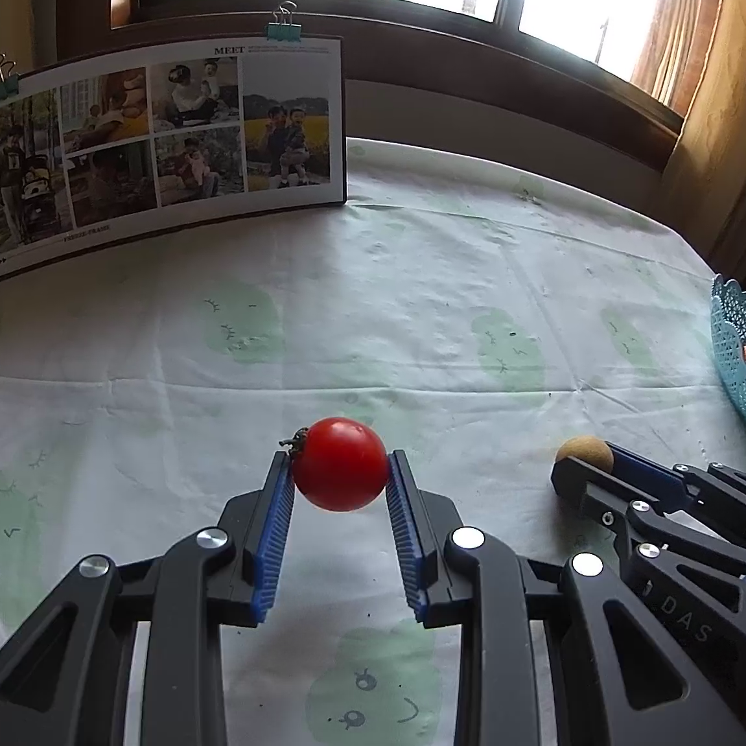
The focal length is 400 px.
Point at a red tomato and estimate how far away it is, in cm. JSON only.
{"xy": [341, 465], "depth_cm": 10.8}
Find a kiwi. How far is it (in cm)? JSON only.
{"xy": [584, 450], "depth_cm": 14.9}
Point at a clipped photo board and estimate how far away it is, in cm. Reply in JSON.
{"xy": [163, 154], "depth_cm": 22.2}
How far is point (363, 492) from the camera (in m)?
0.110
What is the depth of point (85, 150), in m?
0.195
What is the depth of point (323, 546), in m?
0.132
